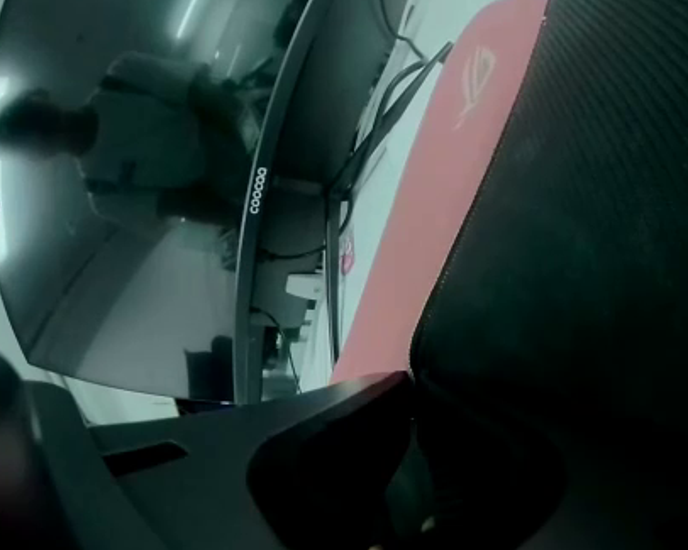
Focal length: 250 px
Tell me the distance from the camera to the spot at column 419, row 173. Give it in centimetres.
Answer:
15.8 centimeters
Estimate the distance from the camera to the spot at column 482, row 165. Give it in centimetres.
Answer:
10.6 centimeters
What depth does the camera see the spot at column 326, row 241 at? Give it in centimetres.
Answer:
31.2 centimeters
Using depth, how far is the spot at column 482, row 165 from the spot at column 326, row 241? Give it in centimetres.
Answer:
22.4 centimeters
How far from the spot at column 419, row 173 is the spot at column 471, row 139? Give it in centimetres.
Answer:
5.1 centimeters
